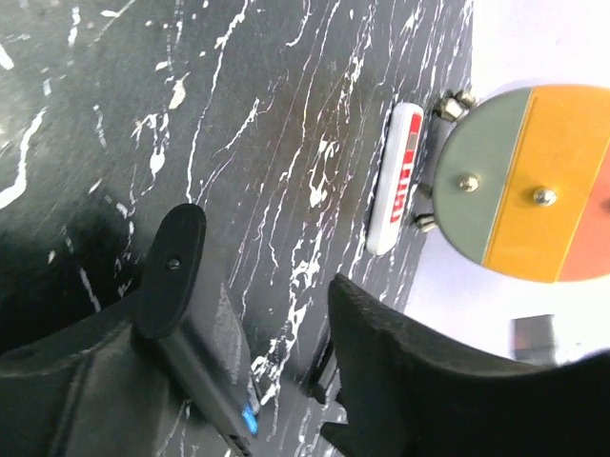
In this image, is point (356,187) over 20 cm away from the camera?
yes
